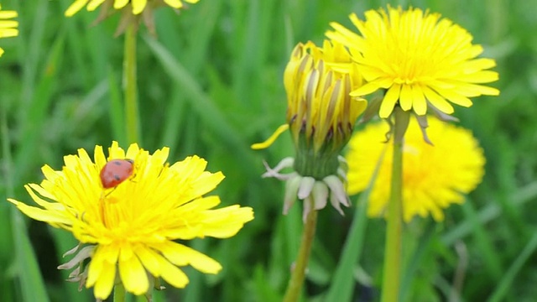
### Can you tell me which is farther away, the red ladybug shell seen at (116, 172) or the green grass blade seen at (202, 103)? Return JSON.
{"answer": "green grass blade"}

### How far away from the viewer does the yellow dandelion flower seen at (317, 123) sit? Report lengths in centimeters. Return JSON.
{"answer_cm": 24.6}

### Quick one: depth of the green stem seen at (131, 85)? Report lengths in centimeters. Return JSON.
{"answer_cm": 27.2}

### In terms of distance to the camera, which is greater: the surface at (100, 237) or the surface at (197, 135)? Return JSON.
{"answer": "surface at (197, 135)"}

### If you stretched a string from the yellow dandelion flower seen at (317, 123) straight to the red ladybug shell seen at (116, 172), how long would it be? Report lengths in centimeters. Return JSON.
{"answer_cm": 5.2}

